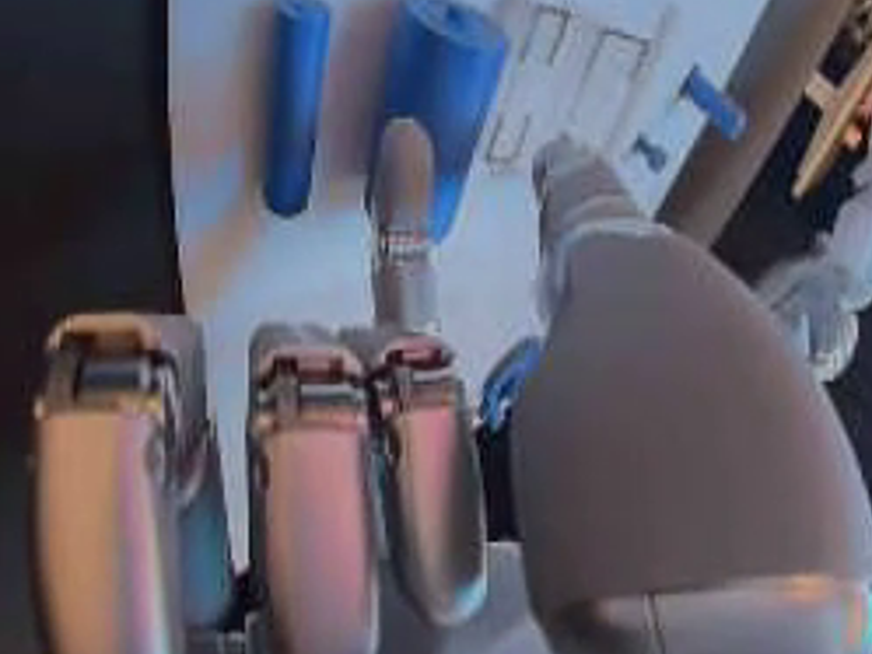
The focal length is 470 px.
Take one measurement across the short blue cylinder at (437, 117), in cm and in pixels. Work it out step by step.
Real span ≈ 3.0 cm
Endpoints: (383, 99), (482, 132)
Span in pixels = √((482 - 383)² + (132 - 99)²) = 104 px
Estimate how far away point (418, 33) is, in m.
0.118
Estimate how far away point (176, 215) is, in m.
0.118
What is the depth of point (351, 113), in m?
0.144
